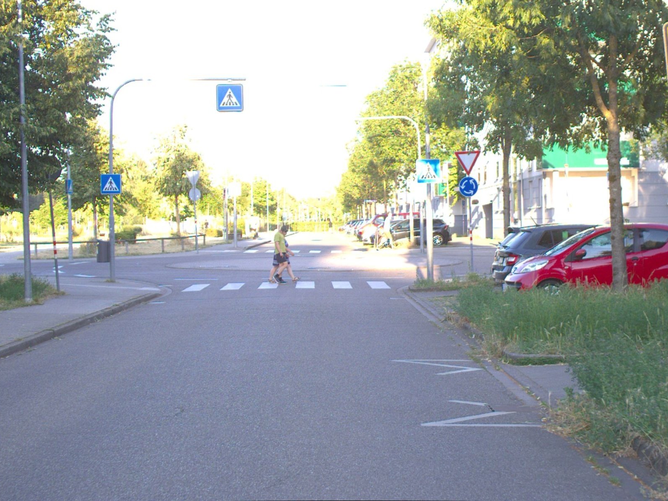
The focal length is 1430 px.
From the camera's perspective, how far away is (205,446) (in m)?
9.78

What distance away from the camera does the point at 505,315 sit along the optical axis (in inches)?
679

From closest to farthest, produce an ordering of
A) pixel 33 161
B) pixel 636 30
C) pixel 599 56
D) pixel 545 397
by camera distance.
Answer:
pixel 545 397
pixel 636 30
pixel 599 56
pixel 33 161

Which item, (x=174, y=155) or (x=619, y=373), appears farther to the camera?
(x=174, y=155)

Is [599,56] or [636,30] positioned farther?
[599,56]

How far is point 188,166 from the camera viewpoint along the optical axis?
73790 millimetres

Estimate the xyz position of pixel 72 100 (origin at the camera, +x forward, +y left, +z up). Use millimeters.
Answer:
(29172, 5317, 3033)

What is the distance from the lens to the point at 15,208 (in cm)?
2920

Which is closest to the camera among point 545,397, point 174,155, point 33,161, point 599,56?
point 545,397

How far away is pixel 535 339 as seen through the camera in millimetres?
16353

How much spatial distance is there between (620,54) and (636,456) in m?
15.1

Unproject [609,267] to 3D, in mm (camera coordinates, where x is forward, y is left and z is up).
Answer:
(24326, -4689, -296)

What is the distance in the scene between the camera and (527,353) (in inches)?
619

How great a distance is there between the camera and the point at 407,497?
314 inches

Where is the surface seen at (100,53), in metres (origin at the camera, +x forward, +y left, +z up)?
(28.75, 4.68, 3.94)

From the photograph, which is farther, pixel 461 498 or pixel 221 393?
pixel 221 393

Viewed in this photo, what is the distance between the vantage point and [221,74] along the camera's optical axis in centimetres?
4297

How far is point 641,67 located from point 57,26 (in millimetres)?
13116

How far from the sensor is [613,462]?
30.3 ft

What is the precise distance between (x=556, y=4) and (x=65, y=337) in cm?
854

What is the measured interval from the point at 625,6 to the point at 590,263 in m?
6.01

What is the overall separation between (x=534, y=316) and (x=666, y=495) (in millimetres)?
8824

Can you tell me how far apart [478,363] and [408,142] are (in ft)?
175
